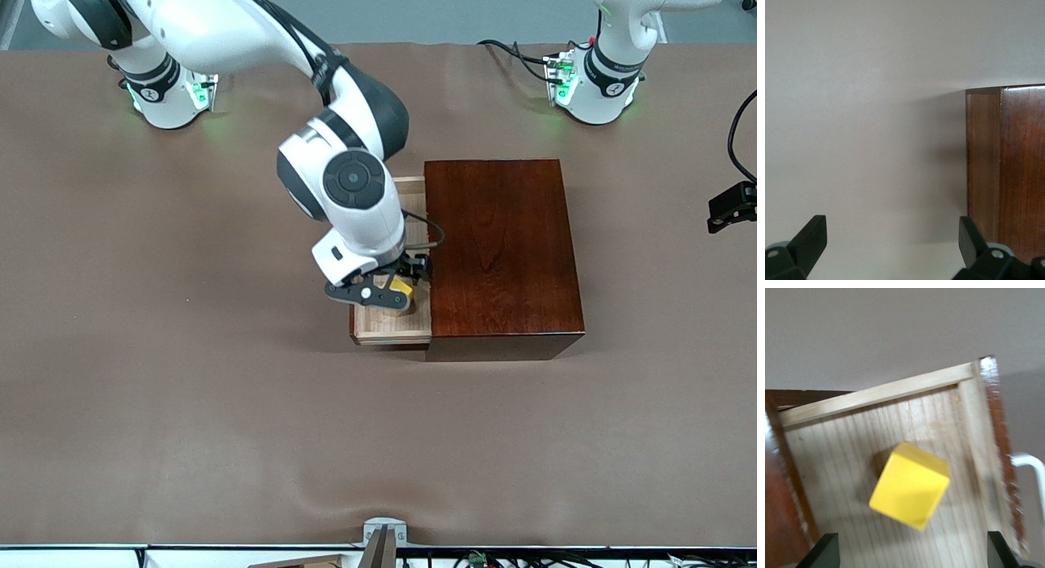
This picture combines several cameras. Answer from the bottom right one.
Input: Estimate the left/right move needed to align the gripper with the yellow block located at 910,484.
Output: left by 0.3 centimetres
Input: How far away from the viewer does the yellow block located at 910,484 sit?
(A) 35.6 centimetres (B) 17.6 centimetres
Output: B
